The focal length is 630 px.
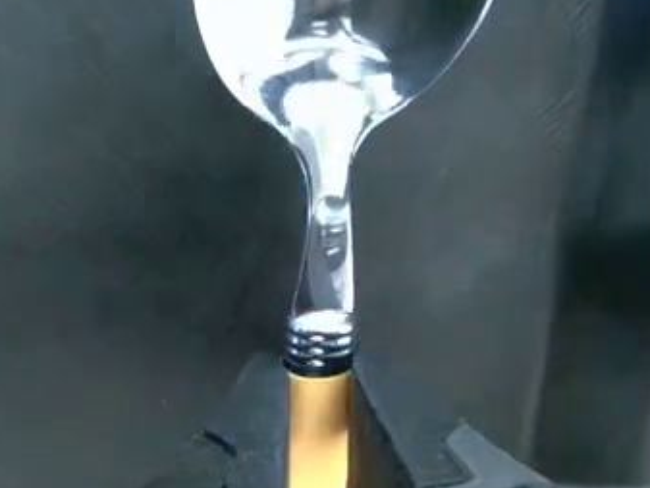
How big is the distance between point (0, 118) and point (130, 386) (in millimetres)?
53

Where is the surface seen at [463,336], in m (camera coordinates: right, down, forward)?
(0.028, 0.019, 0.132)

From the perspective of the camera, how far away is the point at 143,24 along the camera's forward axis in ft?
0.320

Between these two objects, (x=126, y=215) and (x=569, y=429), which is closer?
(x=126, y=215)

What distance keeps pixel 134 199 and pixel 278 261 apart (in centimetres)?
2.8

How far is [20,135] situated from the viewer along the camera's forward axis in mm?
96

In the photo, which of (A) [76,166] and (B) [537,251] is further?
(B) [537,251]

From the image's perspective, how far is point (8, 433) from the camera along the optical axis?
0.109 m

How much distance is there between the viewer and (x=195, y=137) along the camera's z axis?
0.104 meters

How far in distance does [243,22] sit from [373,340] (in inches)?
2.54

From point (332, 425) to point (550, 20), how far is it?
8.2cm

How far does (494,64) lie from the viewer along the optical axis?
0.118m

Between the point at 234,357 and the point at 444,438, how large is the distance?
0.053 meters

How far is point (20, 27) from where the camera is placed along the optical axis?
9.2cm

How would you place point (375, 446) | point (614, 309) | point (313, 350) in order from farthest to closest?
1. point (614, 309)
2. point (313, 350)
3. point (375, 446)

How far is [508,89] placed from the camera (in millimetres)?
120

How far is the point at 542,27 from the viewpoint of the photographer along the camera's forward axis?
0.387ft

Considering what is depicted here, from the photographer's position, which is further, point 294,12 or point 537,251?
point 537,251

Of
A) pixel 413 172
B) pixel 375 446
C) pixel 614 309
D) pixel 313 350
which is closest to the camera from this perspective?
pixel 375 446

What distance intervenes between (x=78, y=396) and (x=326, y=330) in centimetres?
5.0

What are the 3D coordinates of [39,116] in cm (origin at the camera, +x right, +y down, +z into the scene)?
(-4.6, -2.0, 9.6)

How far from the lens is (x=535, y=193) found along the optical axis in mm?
127

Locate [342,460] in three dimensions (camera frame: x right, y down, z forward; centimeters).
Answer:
(0.2, 2.8, 8.0)
